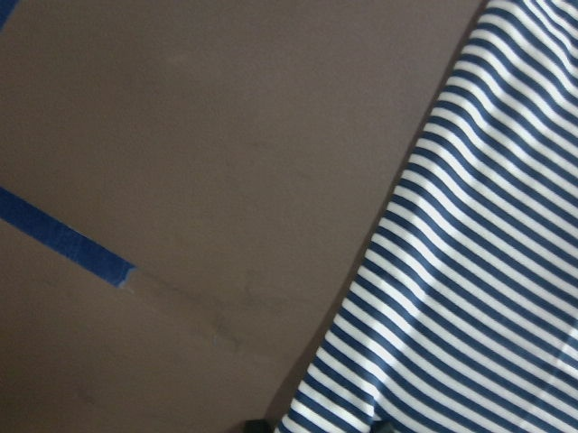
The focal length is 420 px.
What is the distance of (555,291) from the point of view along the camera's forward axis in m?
0.168

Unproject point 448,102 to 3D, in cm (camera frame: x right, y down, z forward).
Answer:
(6.4, -4.7, 16.9)

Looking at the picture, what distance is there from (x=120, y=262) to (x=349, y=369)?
99 millimetres

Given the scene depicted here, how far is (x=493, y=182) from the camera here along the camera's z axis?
6.71 inches

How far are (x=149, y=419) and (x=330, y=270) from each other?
9.2cm

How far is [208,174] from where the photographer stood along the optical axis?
0.551ft

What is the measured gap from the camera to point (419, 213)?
0.167 meters

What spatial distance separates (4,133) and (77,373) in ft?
0.326

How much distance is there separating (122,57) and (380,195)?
0.117 m

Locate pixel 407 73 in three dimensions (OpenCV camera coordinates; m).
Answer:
(0.048, -0.059, 0.171)

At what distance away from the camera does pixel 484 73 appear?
6.67 inches

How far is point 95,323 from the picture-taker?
16.4 cm

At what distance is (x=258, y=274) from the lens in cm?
16.7

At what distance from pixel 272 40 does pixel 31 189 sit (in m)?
0.113

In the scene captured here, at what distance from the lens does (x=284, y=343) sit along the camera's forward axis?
16.6cm

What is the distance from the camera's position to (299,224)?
6.62 inches

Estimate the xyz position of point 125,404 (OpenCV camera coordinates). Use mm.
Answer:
(-64, 72, 163)

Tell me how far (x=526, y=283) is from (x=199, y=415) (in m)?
0.140
